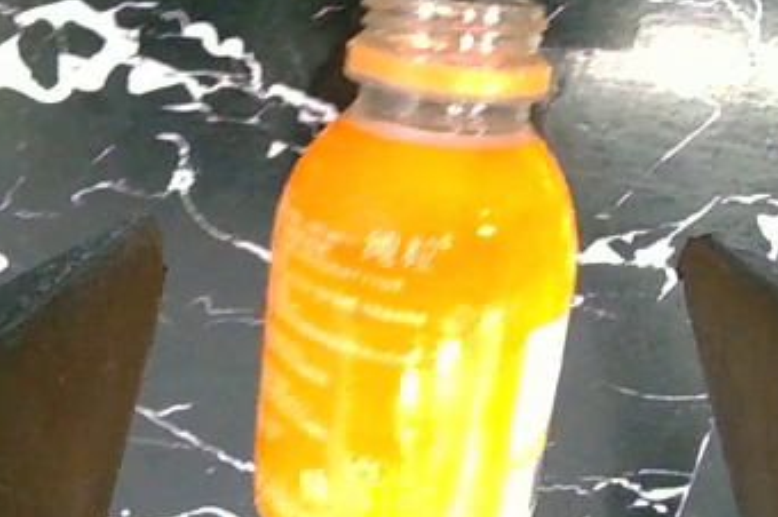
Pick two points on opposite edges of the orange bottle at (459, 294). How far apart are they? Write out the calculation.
Actual span: about 5.8 cm
Edge pixels: (271, 272), (569, 308)
Span in pixels = sqrt((569 - 271)^2 + (308 - 272)^2) = 300 px
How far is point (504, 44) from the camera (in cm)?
16.7
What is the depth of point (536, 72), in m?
0.17
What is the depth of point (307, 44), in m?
0.20
